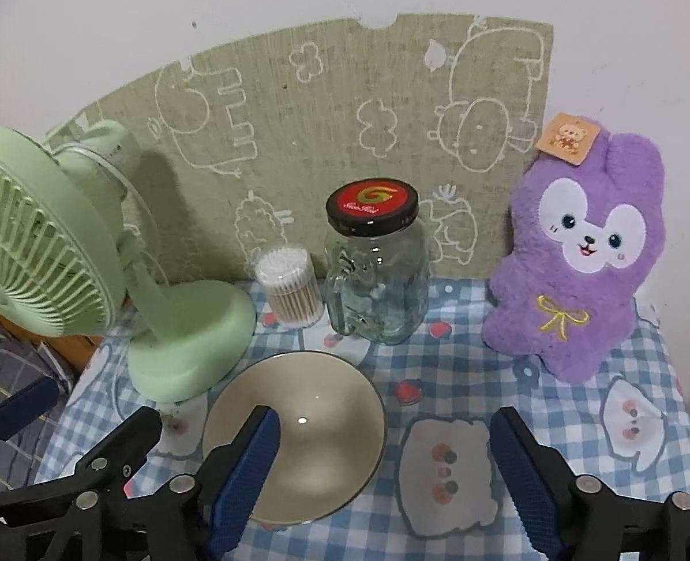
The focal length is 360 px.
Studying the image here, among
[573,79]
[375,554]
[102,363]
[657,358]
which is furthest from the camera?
[102,363]

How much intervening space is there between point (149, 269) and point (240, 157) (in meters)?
0.151

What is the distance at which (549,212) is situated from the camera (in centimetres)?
23.5

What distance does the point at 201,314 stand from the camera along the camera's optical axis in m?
0.381

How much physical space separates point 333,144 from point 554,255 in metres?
0.212

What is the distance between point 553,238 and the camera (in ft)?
0.771

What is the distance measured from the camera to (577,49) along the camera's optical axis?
198mm

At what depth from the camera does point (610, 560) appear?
37 millimetres

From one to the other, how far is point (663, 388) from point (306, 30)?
1.507ft

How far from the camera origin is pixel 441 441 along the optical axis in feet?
0.827

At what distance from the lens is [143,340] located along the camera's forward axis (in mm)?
370

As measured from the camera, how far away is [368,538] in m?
0.204

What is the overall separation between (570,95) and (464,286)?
228mm

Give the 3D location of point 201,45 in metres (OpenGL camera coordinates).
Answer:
(-0.138, 0.220, -0.258)

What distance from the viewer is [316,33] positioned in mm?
244

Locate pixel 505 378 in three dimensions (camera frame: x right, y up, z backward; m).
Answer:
(0.140, -0.085, -0.281)

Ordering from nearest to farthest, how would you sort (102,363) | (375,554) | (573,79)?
1. (375,554)
2. (573,79)
3. (102,363)

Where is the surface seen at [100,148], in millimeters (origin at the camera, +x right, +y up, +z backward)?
(-216, 121, -242)

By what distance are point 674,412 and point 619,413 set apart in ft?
0.218

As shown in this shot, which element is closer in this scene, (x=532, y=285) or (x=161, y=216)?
(x=532, y=285)

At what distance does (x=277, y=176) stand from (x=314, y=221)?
6.2 cm

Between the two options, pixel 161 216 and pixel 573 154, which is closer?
pixel 573 154

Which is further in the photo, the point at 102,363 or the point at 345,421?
the point at 102,363
